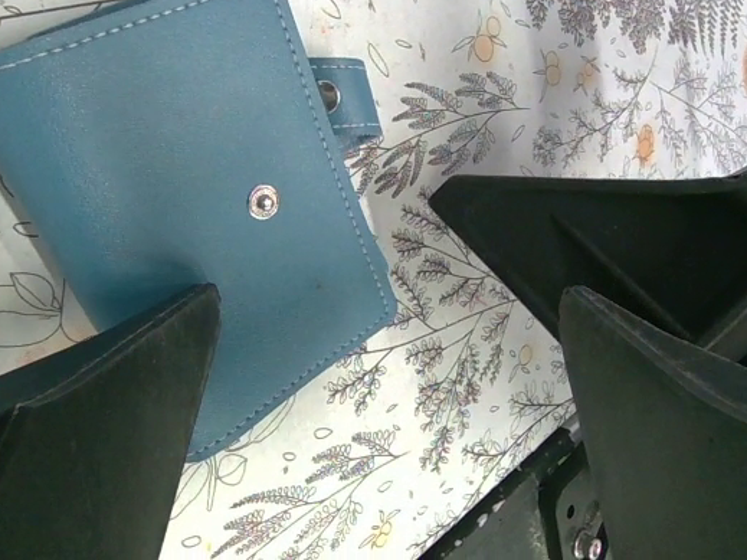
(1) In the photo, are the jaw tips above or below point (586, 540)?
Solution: above
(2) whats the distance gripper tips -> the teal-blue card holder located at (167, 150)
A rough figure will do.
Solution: 6 cm
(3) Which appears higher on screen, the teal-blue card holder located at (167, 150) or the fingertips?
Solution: the teal-blue card holder located at (167, 150)
